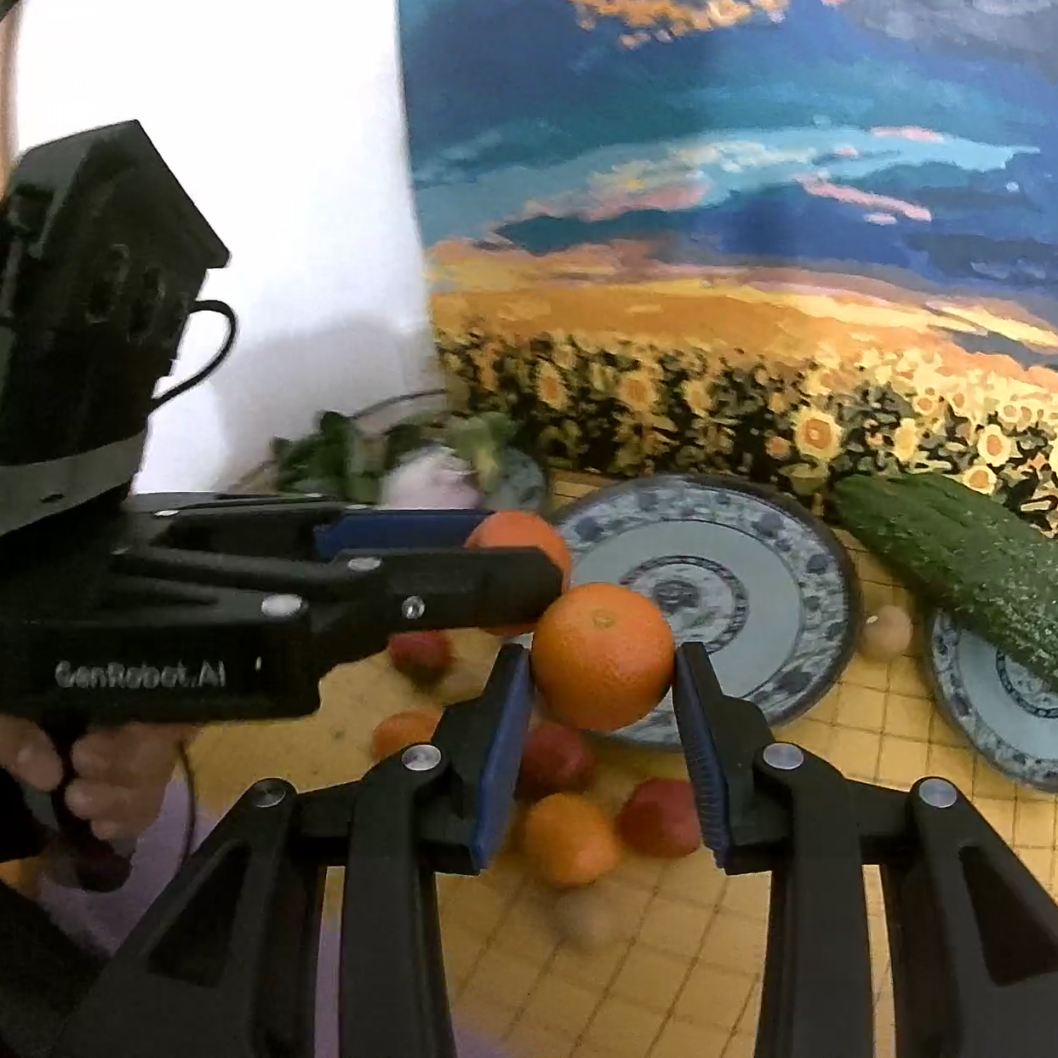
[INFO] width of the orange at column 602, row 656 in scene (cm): 3.2
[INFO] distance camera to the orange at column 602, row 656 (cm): 10.7
